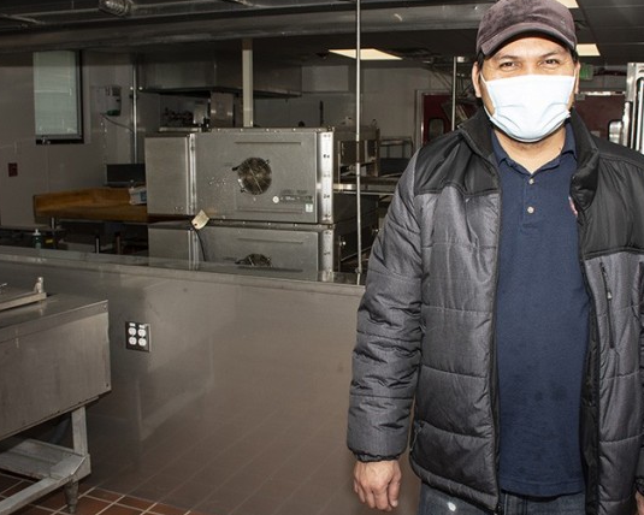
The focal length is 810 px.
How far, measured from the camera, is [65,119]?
7199mm

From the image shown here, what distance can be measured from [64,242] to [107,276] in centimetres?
192

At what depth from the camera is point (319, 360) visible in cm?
260

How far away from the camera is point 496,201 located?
55.4 inches

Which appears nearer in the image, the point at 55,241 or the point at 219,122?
the point at 55,241

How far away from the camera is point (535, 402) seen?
140 cm

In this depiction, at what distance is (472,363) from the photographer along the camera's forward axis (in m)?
1.39

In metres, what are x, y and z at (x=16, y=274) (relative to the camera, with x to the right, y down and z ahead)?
(-1.21, 0.07, 3.21)

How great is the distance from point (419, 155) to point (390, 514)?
1.46 m

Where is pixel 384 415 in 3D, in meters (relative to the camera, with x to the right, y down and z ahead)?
(0.11, 0.29, 1.48)

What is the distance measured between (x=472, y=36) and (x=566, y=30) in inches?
186

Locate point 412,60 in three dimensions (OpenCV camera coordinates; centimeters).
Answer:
(96, -208, 863)

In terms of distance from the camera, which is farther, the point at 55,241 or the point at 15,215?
the point at 15,215

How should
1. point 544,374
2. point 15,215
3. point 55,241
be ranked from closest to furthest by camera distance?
point 544,374 < point 55,241 < point 15,215

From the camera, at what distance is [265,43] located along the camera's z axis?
21.5 ft

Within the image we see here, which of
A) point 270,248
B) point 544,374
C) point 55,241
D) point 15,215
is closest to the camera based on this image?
point 544,374

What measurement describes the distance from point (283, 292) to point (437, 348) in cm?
123

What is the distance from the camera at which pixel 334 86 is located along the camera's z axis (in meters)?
9.45

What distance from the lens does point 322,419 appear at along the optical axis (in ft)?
8.63

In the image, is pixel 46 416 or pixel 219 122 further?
pixel 219 122

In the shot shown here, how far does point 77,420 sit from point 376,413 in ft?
5.35

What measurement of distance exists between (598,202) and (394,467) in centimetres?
60

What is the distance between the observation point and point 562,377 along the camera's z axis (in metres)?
1.39
